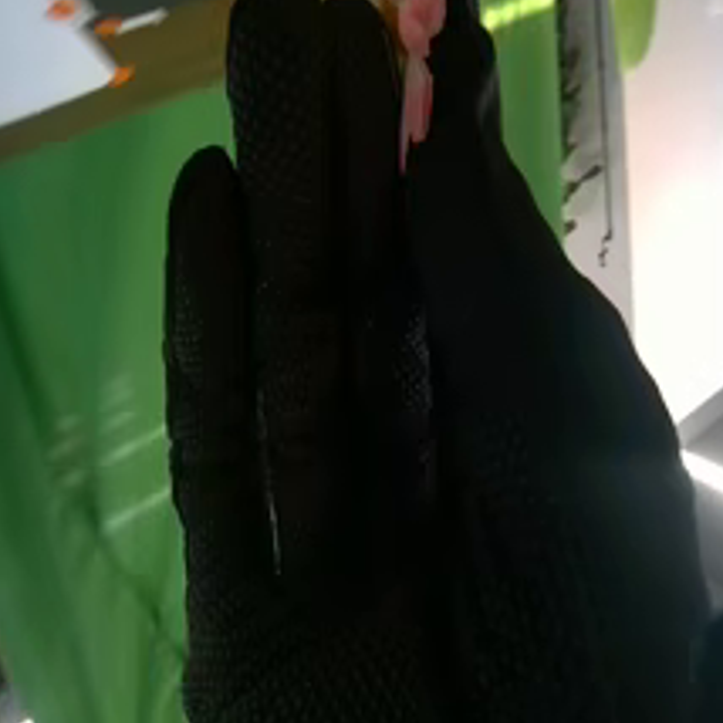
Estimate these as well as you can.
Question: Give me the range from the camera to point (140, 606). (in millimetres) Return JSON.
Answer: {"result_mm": 1150}

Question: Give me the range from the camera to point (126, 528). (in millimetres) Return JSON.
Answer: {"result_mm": 1115}

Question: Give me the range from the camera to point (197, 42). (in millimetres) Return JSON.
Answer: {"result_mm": 278}

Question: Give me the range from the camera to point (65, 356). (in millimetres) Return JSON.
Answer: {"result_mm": 1018}

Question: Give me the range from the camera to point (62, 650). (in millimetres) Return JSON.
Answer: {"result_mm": 1085}

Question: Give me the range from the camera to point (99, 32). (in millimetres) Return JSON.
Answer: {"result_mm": 222}

